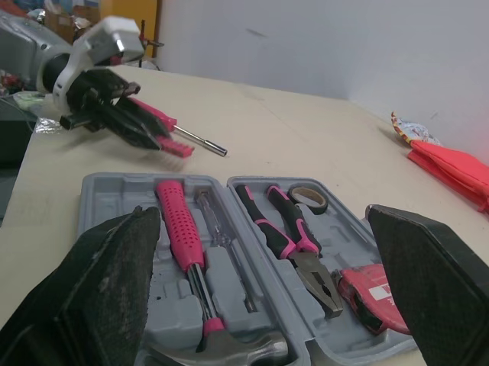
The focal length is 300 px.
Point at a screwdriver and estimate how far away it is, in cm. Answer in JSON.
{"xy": [202, 144], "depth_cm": 38.4}
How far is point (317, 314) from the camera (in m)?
0.188
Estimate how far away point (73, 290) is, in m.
0.055
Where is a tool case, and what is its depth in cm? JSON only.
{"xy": [338, 341], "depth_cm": 18.9}
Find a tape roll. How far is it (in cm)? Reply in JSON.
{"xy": [309, 197], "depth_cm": 32.8}
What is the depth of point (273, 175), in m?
0.367
